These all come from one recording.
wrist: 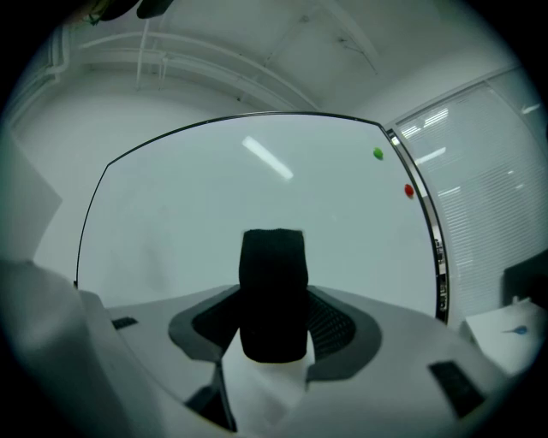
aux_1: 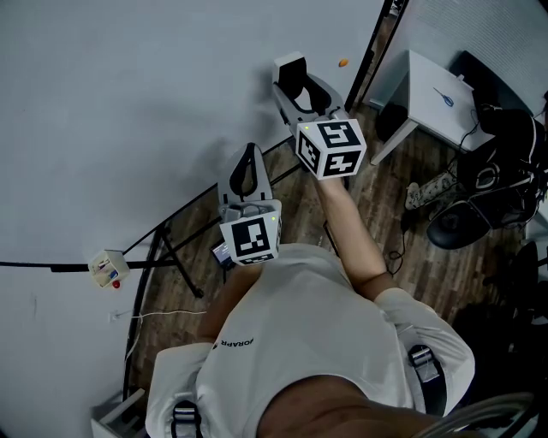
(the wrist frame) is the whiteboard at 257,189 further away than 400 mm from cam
no
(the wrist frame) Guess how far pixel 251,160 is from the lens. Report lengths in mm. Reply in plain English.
Measured from the camera, pixel 251,160 is 247 mm away.
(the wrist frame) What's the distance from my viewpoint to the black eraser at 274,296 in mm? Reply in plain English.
The estimated depth of the black eraser at 274,296 from the camera is 86 mm.
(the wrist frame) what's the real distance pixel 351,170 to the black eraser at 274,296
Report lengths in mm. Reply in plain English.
The straight-line distance between pixel 351,170 and the black eraser at 274,296 is 266 mm.
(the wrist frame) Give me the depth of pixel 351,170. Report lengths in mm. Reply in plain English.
Pixel 351,170 lies at roughly 235 mm from the camera.
